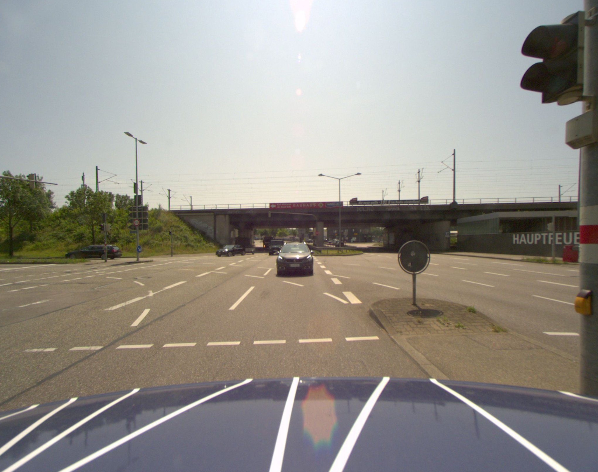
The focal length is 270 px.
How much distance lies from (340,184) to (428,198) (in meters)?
16.2

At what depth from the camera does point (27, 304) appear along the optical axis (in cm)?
816

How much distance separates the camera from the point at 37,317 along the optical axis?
21.5 feet

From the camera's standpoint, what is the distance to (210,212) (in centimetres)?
4516

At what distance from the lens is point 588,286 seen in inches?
81.7

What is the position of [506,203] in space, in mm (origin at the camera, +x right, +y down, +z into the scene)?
(30978, -4775, 40224)

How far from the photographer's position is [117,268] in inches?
715

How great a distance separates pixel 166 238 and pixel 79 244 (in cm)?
1275

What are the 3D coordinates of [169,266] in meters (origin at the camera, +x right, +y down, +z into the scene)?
(-9.22, 2.19, 18.76)

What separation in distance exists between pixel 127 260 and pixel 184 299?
829 inches

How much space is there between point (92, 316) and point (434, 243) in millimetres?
47371

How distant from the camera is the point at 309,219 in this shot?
45578 mm

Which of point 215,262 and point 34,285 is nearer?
point 34,285

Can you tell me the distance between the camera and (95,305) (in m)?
7.68

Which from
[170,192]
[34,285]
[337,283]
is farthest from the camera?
[170,192]

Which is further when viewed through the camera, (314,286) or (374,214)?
(374,214)

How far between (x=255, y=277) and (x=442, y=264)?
1424cm

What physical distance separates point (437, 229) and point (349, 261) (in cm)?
2949

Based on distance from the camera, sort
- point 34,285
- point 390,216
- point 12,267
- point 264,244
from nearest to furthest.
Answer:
point 34,285 < point 12,267 < point 390,216 < point 264,244

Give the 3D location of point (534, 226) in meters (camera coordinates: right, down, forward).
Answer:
(29.70, -1.17, 33.89)

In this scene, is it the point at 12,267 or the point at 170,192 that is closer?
the point at 12,267

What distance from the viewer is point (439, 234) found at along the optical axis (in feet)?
143

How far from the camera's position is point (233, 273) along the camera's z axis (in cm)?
1426
